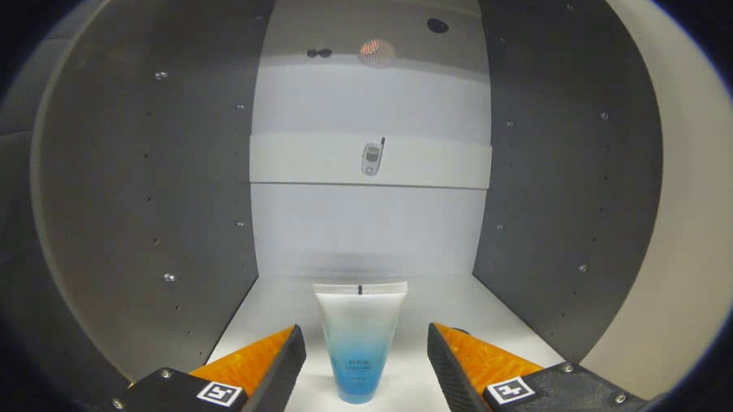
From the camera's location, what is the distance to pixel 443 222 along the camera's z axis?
375mm

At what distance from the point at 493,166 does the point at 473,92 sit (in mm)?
133

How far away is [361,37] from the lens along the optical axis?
31.8cm

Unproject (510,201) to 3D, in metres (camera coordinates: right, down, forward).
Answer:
(0.187, -0.009, 0.313)

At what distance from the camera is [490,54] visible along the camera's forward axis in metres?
0.32

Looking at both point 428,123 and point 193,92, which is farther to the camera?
point 428,123

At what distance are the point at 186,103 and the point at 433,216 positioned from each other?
33.7 centimetres

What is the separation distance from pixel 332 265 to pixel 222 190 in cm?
19.8

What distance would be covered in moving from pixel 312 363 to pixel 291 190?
244 millimetres

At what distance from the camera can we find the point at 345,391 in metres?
0.15

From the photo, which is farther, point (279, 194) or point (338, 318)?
point (279, 194)

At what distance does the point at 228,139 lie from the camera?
258 mm

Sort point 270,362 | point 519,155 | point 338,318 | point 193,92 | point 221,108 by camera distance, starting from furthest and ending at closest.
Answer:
point 519,155 → point 221,108 → point 193,92 → point 338,318 → point 270,362

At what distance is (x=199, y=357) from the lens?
161 millimetres

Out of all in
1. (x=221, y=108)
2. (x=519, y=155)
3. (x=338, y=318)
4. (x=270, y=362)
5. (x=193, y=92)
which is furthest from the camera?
(x=519, y=155)

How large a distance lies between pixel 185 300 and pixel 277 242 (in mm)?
196

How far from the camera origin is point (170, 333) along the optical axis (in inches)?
5.18

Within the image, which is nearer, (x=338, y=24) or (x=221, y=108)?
(x=221, y=108)

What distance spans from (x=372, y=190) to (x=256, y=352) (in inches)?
11.11

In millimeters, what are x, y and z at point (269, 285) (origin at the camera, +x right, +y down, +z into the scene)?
(-137, 126, 341)

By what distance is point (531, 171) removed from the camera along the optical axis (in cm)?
26.8

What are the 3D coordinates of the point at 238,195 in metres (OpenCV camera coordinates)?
(-0.155, -0.017, 0.296)

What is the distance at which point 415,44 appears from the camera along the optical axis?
32.5 centimetres
